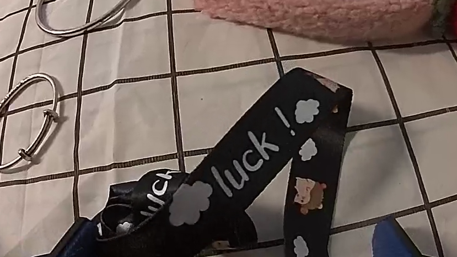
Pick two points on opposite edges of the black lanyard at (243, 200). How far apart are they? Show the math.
Physical size ≈ 7.2 cm
Opposite edges: (134, 183), (332, 215)
Apparent size = √((332 − 134)² + (215 − 183)²) = 201 px
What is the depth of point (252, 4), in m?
0.14
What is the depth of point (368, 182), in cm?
12.5
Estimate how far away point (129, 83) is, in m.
0.15
